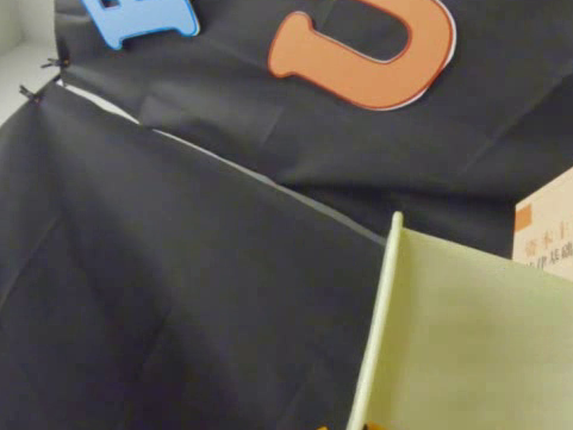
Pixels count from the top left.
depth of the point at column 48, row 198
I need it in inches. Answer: 30.1 in
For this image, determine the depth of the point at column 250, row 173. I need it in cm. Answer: 90.3 cm
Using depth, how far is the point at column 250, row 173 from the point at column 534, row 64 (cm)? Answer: 65.4 cm
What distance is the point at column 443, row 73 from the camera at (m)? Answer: 0.528 m
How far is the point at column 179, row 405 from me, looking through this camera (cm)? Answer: 63.6 cm
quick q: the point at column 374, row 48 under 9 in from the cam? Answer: no
